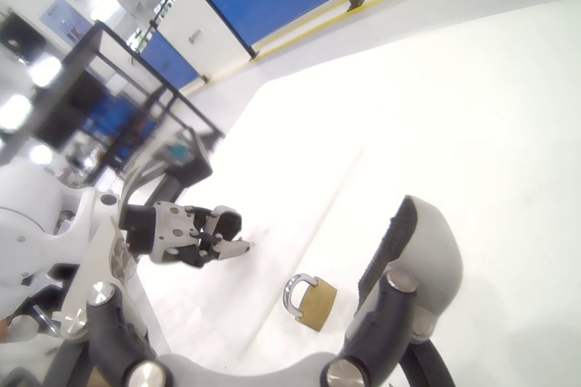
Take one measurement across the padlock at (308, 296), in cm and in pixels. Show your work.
Physical span ~ 4.4 cm
Endpoints: (296, 320), (318, 278)
Span in the image = sqrt((318 - 296)**2 + (320 - 278)**2) = 47 px
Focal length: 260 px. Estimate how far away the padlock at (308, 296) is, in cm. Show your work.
Distance = focal length * physical span / span in the image = 260 * 4.4 / 47 = 24.3 cm
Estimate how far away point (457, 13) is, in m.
1.224
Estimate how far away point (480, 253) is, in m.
0.191
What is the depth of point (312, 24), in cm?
229.6
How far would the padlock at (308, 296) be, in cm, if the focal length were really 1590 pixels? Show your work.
Distance = focal length * physical span / span in the image = 1590 * 4.4 / 47 = 148.9 cm
